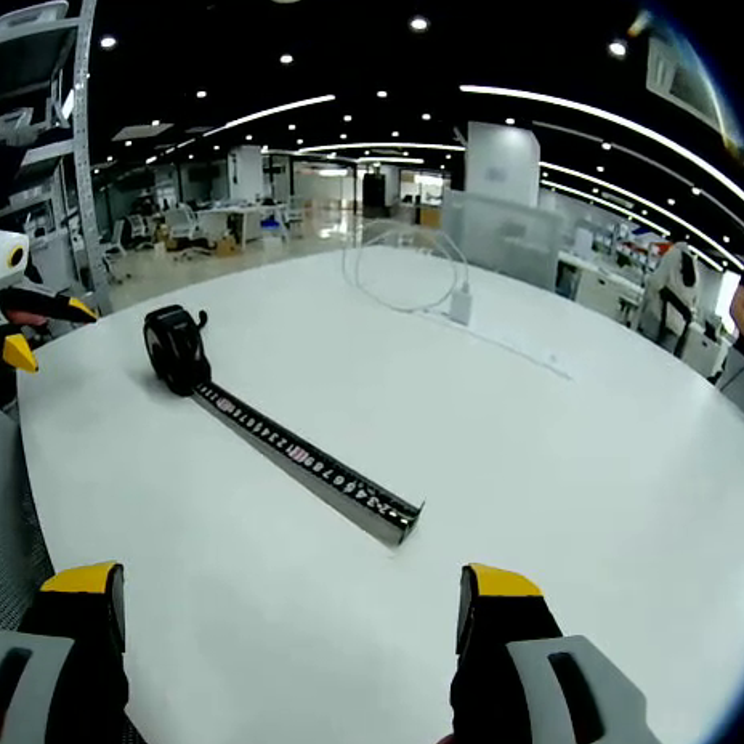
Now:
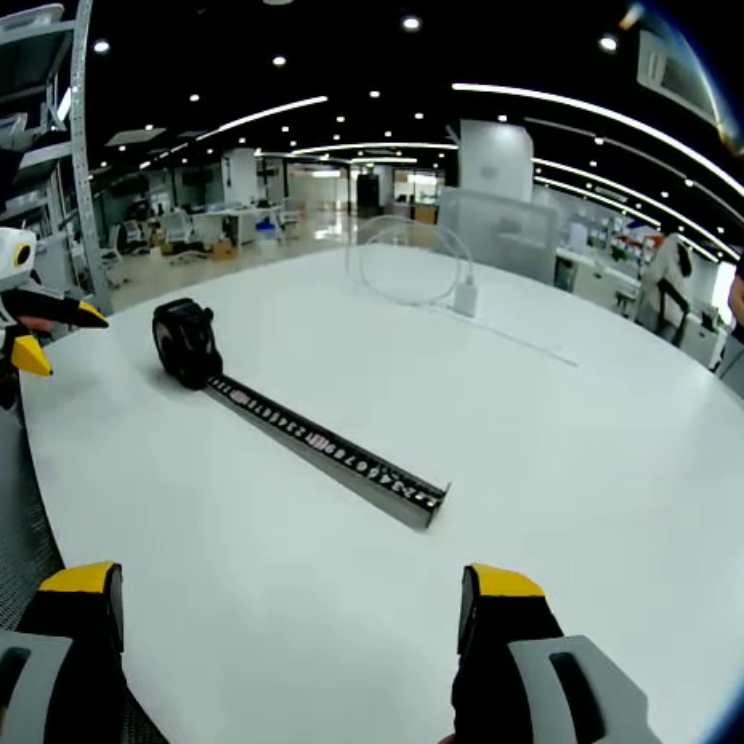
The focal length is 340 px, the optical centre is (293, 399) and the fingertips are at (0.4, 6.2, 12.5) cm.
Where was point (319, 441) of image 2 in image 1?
[299, 453]
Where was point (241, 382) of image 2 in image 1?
[227, 390]
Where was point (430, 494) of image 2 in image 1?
[404, 512]
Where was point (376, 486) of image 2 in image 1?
[351, 501]
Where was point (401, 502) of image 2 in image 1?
[375, 518]
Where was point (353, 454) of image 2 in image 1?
[331, 468]
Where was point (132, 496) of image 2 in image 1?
[118, 499]
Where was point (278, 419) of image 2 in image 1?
[261, 429]
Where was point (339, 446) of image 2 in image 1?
[317, 459]
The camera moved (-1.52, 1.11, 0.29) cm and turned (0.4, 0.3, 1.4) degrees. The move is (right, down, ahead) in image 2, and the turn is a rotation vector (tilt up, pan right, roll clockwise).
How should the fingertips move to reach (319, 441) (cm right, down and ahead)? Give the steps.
Match in image 1: (299, 453)
Lens distortion: small
With the camera's turn undone = (299, 453) rotated by (-0.4, -0.3, -1.4) degrees = (299, 455)
Parallax in x = 299 - 319 = -20 px
Pixels from centre = 299 - 293 = 6 px
Depth = (focal length * move right - pixels from centre * move ahead) / parallax = (340 * (-1.52) - 6 * 0.29) / (-20) = (-516.8 - 1.74) / (-20) = -518.54 / (-20) = 25.9 cm
Right of the camera = (x - centre x) * depth / focal length = (319 - 293) * 25.9 / 340 = 2.0 cm
Down from the camera = (y - centre y) * depth / focal length = (441 - 399) * 25.9 / 340 = 3.2 cm
Offset = (right, down, depth) - fingertips = (2.0, 3.2, 25.9) - (0.4, 6.2, 12.5) = (1.6, -3.0, 13.4) cm
Is that point where the fingertips would close? no
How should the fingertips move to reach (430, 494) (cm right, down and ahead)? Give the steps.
Match in image 1: (404, 512)
Lens distortion: too large to triangulate
Estimated depth ≈ 19.8 cm
Right of the camera ≈ 8.7 cm
Down from the camera ≈ 6.0 cm
Offset = (right, down, depth) - fingertips = (8.7, 6.0, 19.8) - (0.4, 6.2, 12.5) = (8.3, -0.2, 7.3) cm
Is that point where the fingertips would close? no
